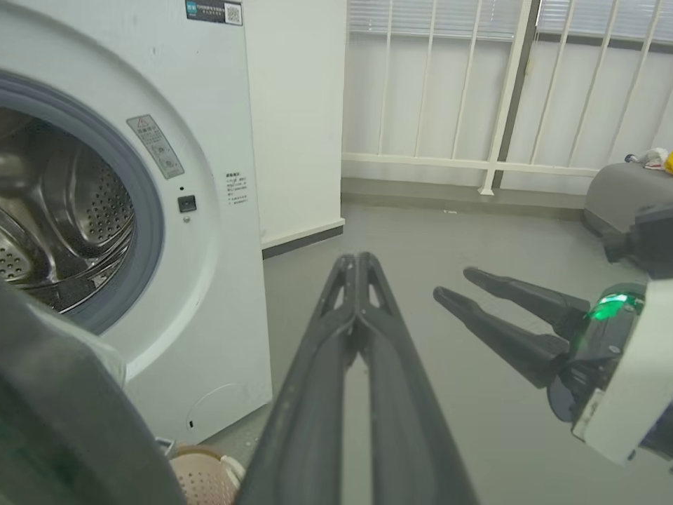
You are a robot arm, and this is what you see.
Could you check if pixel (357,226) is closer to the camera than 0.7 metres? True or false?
false
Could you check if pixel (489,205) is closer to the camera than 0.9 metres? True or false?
false
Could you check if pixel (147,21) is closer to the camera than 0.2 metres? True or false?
false
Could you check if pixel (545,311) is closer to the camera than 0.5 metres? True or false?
true
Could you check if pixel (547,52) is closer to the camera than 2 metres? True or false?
true
